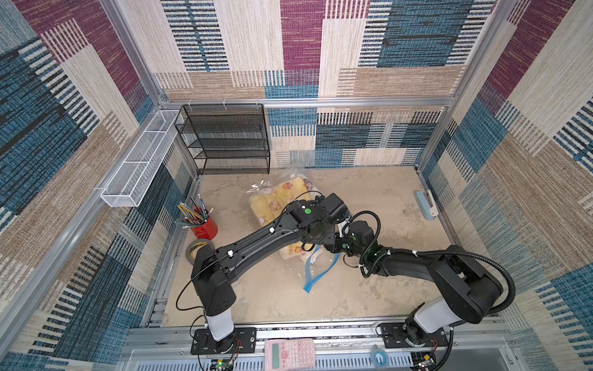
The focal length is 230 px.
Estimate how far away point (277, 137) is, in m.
1.12
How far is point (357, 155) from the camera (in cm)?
121.3
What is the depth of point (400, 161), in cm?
124.6
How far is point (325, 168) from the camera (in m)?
1.26
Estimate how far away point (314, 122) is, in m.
1.06
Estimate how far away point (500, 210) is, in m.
0.77
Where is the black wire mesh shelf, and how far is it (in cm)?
(218, 137), 111.5 cm
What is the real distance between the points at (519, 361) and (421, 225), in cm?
50.0
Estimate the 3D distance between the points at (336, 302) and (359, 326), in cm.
10.2
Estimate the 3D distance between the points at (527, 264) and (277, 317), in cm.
77.9
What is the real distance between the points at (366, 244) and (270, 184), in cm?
55.9
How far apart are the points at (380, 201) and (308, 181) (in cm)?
36.3
